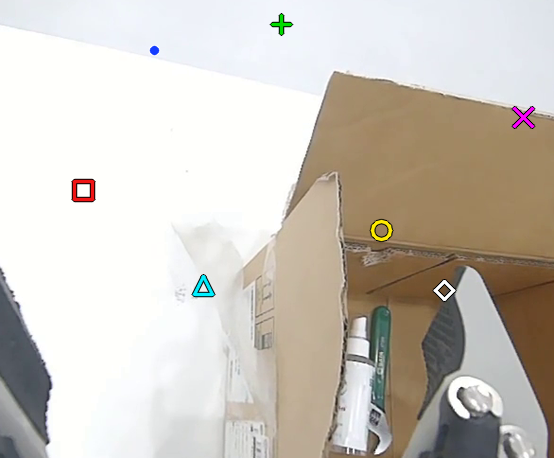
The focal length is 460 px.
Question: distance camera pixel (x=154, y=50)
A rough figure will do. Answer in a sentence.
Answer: It's about 1275mm away.

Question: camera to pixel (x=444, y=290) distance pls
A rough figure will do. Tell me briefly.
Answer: Close to 512mm.

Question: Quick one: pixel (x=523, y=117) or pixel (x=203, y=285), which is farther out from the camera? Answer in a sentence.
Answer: Pixel (x=203, y=285) is further.

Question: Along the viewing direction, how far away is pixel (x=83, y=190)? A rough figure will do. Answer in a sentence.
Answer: It's roughly 464mm from the lens.

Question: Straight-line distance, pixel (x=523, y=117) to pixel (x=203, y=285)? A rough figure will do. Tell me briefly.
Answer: About 317mm.

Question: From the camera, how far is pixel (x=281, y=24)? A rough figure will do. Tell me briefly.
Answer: 1458mm from the camera.

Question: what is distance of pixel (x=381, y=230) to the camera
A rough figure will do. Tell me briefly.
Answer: Depth: 364mm.

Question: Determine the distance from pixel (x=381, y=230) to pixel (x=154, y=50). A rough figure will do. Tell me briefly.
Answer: Best guess: 1130mm.

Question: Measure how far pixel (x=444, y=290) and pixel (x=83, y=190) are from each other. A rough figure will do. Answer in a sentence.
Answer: I'd say 406mm.

